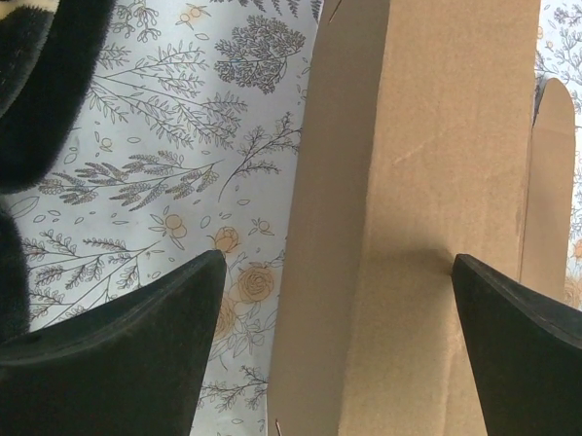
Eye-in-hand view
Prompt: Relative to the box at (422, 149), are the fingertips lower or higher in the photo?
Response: Lower.

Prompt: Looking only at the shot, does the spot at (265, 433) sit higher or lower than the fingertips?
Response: Lower.

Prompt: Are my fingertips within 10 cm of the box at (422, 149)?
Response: Yes.

